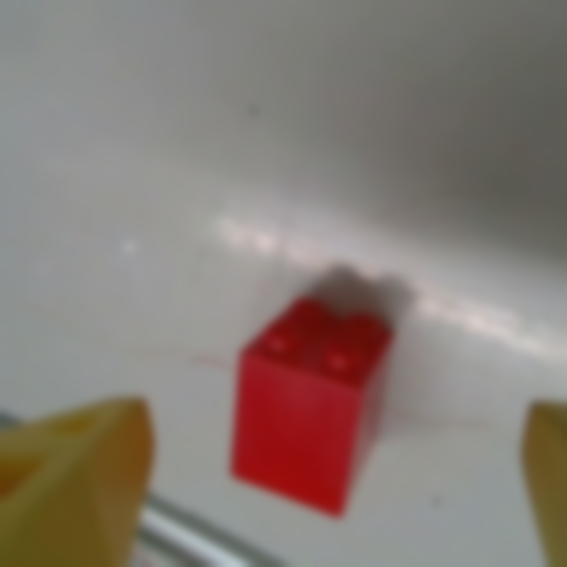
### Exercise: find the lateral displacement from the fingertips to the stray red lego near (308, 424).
For the stray red lego near (308, 424): 0.7 cm to the left.

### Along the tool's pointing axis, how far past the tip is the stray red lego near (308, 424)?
Something like 2.8 cm.

